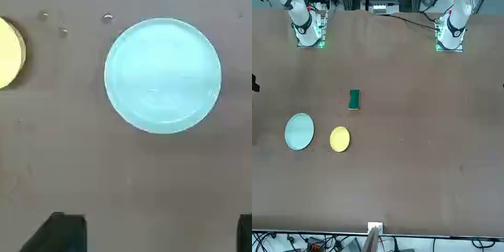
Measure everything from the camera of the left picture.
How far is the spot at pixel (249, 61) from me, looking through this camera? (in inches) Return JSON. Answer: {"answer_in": 21.4}
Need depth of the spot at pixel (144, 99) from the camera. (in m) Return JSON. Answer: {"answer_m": 0.586}
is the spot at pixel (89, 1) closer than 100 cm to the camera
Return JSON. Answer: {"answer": true}
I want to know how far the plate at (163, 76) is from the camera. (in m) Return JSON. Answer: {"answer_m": 0.571}
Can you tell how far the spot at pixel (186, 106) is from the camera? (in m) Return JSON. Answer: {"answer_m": 0.578}
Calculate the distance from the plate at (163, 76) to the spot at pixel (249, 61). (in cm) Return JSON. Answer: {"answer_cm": 14.1}
